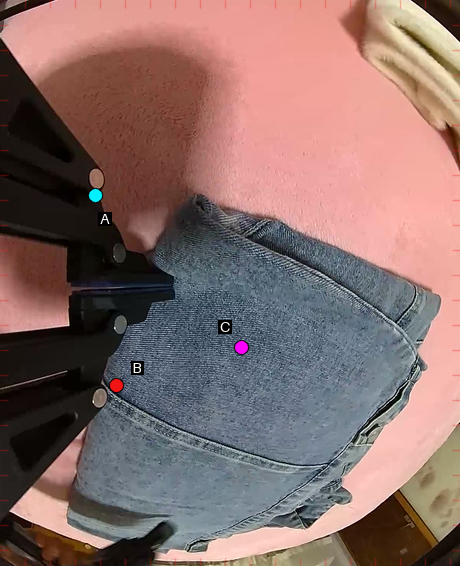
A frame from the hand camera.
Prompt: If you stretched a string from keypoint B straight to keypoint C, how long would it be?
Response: A straight line from keypoint B to keypoint C would be 0.087m long.

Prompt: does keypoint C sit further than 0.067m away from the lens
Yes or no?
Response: Yes.

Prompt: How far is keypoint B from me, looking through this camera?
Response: Seen from the camera, keypoint B lies at a depth of 0.132m.

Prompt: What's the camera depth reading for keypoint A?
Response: Seen from the camera, keypoint A lies at a depth of 0.065m.

